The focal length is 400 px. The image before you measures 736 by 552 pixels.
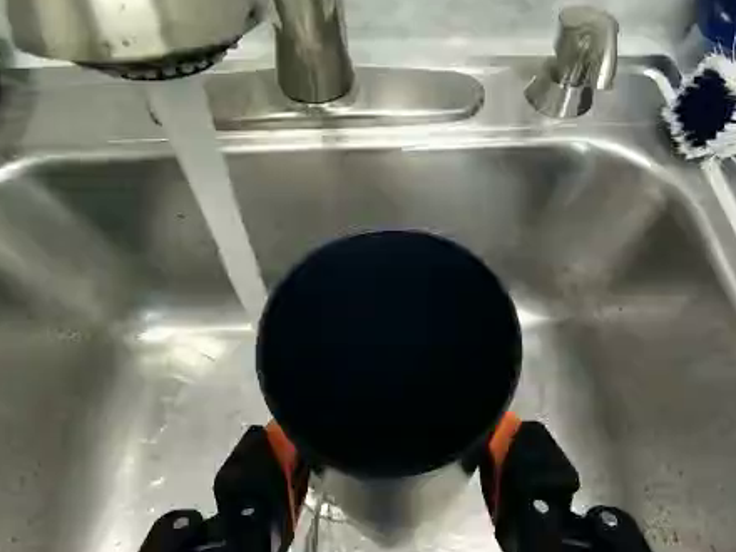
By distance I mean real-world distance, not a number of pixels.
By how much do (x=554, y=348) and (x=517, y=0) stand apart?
0.32m

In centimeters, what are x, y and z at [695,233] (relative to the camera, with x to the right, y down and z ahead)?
(23.4, -3.0, 27.9)

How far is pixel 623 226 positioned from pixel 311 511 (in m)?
0.38

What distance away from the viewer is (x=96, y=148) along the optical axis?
0.33 m

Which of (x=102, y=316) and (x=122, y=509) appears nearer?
(x=122, y=509)

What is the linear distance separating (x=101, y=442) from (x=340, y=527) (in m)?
0.25

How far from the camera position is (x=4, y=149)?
1.079ft

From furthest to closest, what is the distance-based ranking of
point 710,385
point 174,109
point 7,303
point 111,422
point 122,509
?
point 111,422 > point 122,509 > point 7,303 > point 710,385 > point 174,109

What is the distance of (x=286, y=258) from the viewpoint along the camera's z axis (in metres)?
0.40

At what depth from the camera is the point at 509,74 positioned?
36.3 cm

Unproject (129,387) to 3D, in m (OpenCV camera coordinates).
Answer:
(-0.248, 0.117, 0.416)

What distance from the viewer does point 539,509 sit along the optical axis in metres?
0.11

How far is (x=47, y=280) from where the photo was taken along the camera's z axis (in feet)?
1.16

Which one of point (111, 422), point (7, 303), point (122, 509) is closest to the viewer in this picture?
point (7, 303)

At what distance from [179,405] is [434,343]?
34.7 cm

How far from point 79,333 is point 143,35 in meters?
0.41

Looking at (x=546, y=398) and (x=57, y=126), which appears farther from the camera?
(x=546, y=398)

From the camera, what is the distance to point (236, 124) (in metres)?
0.33

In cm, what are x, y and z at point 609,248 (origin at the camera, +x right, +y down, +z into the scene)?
(21.2, -2.4, 34.6)

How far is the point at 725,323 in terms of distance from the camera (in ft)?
0.81

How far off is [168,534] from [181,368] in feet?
1.16

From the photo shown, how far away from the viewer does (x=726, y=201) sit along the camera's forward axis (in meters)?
0.28

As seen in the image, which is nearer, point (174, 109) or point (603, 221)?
point (174, 109)
